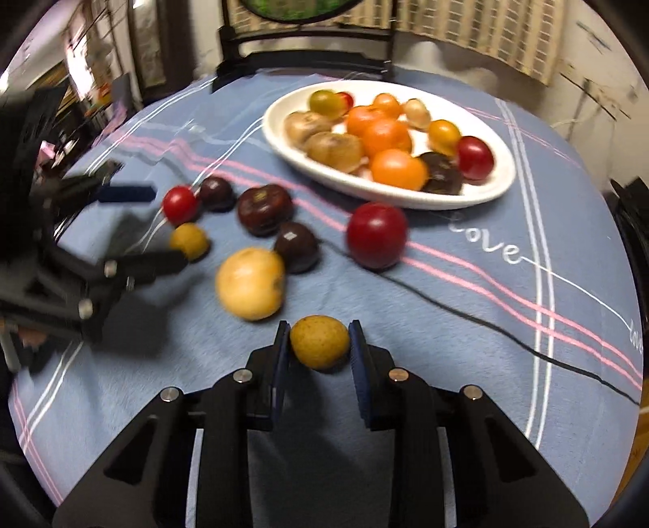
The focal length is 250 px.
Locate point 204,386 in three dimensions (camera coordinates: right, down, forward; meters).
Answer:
(-0.064, 0.066, 0.114)

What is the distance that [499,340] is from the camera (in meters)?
0.118

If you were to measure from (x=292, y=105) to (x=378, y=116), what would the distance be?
0.371 feet

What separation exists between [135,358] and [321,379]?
0.118 metres

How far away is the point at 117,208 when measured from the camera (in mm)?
197

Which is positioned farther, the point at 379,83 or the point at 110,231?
the point at 379,83

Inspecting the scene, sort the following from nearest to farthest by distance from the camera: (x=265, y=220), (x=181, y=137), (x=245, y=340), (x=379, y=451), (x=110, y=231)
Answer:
(x=379, y=451) < (x=245, y=340) < (x=265, y=220) < (x=110, y=231) < (x=181, y=137)

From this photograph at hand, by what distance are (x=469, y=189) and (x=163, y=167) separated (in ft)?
0.989

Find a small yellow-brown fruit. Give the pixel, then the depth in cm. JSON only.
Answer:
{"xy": [319, 341], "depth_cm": 10.3}

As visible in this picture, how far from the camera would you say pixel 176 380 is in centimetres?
11.4

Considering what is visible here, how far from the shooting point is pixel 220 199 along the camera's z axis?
17.5 centimetres

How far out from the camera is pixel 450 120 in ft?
0.804

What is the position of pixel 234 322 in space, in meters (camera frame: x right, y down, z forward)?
(-0.051, 0.033, 0.137)

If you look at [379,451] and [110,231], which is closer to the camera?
[379,451]

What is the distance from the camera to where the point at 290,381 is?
0.117 meters

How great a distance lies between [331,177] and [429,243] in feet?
0.262

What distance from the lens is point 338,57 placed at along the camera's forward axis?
0.335 metres

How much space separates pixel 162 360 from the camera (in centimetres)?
12.0
